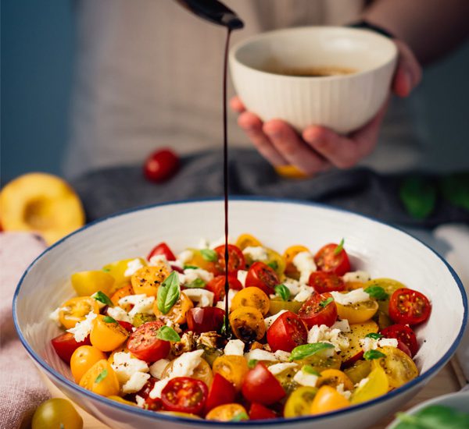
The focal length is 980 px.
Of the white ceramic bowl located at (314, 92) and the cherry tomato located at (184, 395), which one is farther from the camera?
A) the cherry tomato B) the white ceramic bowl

B

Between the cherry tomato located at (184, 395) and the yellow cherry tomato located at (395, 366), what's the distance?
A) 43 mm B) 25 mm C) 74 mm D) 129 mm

D

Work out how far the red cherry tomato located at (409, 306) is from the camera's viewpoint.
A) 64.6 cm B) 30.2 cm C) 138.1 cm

A

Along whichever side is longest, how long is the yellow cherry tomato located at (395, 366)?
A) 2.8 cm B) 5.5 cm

A

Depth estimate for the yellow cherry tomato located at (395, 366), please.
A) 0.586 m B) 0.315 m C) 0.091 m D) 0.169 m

A

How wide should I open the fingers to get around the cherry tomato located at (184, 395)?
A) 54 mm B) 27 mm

B

